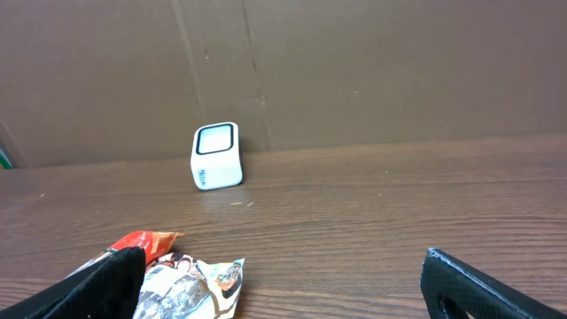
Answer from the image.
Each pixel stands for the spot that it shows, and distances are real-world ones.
**dist the spot at pixel (174, 178) to the spot at pixel (92, 186)? Reply in plain English.**
My estimate is 198 mm.

**Given the spot at pixel (174, 178) and the spot at pixel (347, 246), return the one farther from the camera. Reply in plain English.**
It would be the spot at pixel (174, 178).

**What distance is there between the spot at pixel (347, 246) and the spot at pixel (322, 210)? Reply in plain English.**
Best guess: 86 mm.

**Kindly provide the distance between the spot at pixel (350, 229) and the spot at pixel (62, 116). Reply in plain English.**
Around 775 mm, point to point.

